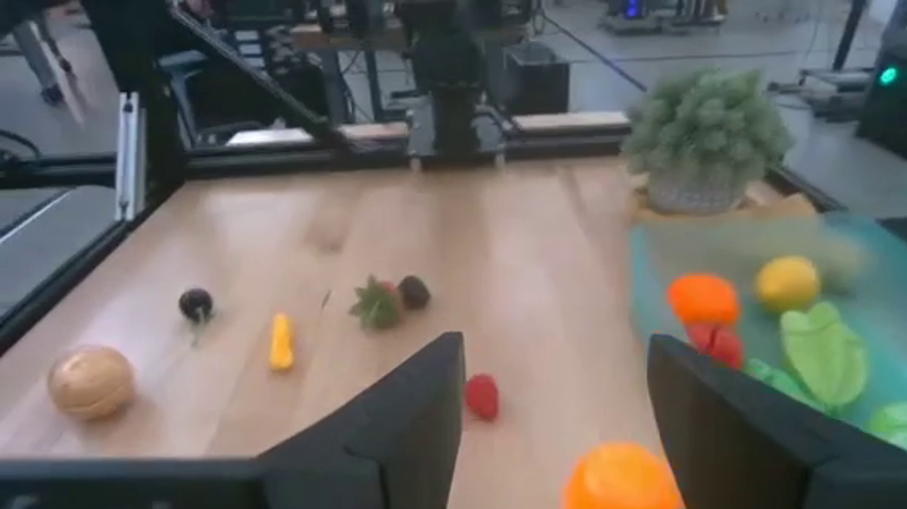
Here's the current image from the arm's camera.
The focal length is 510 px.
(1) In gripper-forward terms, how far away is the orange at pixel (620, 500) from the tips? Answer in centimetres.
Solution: 8.4 centimetres
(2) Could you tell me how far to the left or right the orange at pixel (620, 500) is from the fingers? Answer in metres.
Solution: right: 0.040 metres
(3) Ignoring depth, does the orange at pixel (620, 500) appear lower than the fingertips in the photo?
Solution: yes
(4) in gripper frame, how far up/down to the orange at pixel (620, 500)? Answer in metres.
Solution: down: 0.117 metres
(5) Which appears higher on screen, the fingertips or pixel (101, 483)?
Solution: the fingertips
